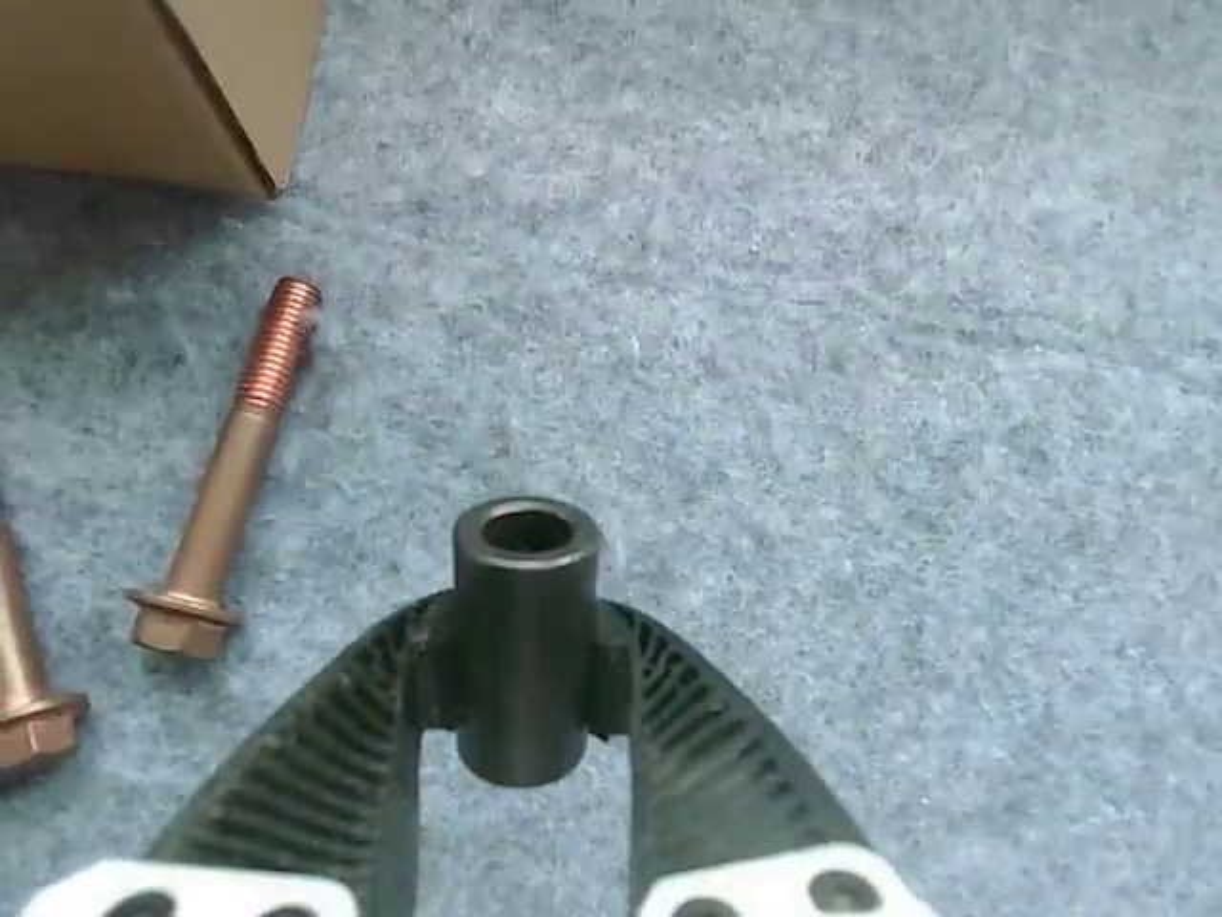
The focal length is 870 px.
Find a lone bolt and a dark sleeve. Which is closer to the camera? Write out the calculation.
Lone bolt: at (230, 480), depth ~ 16.2 cm
Dark sleeve: at (526, 574), depth ~ 10.2 cm
Comparison: 10.2 < 16.2
Answer: dark sleeve
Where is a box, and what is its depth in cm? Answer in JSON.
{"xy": [172, 77], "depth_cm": 14.2}
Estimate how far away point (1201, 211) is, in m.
0.197
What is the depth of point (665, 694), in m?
0.102
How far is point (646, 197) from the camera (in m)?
0.188
